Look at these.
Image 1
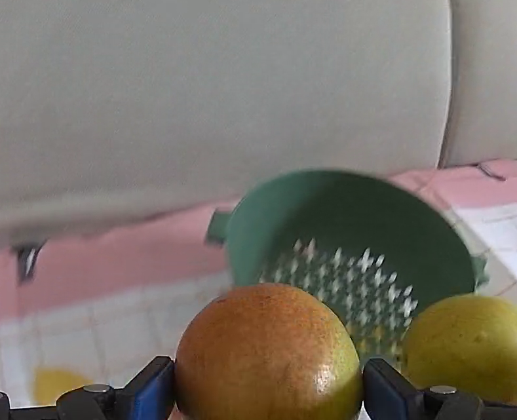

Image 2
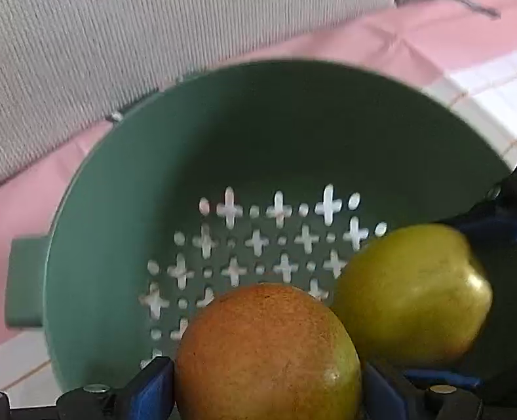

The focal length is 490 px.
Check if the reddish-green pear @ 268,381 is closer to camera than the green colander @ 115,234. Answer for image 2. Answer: yes
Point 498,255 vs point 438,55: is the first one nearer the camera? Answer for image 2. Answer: yes
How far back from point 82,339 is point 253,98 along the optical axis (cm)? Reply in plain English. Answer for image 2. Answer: Something like 7 cm.
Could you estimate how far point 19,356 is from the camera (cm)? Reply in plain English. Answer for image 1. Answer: I'd say 35 cm.
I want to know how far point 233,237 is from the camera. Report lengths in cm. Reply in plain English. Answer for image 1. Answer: Maybe 37 cm.
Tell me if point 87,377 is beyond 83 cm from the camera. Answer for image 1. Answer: no
